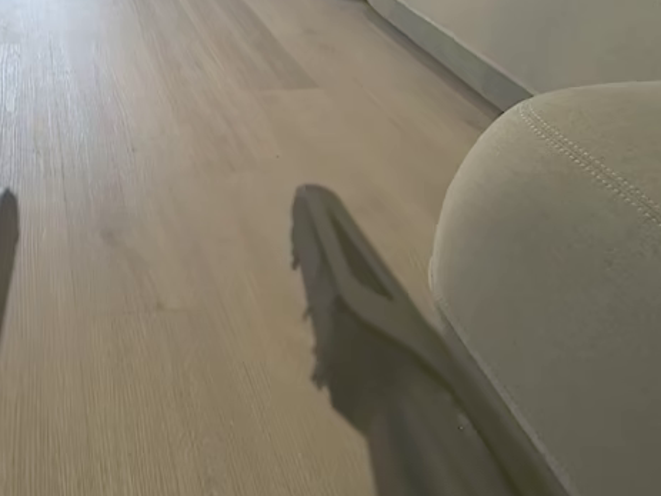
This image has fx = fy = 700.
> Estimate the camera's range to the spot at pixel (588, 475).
60.1cm
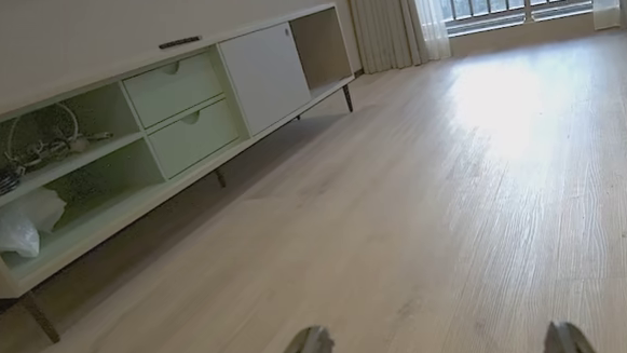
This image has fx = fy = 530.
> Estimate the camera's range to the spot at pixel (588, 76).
223.1cm
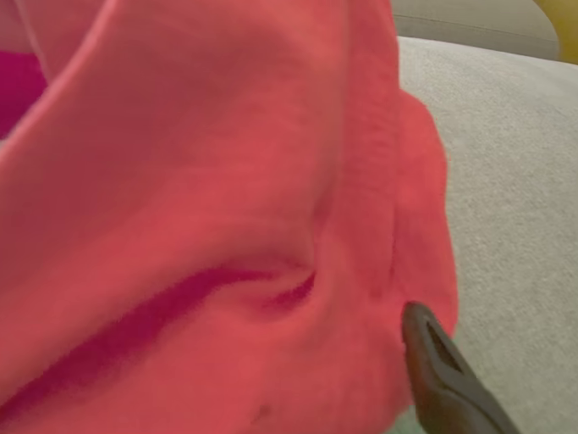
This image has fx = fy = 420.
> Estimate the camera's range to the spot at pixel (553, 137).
33.2cm
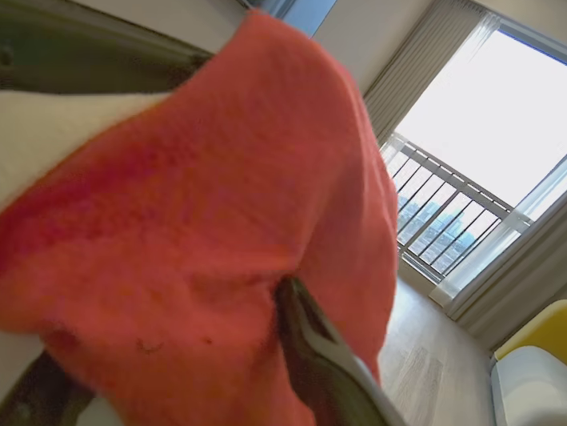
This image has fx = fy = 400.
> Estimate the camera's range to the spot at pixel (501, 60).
350.2cm
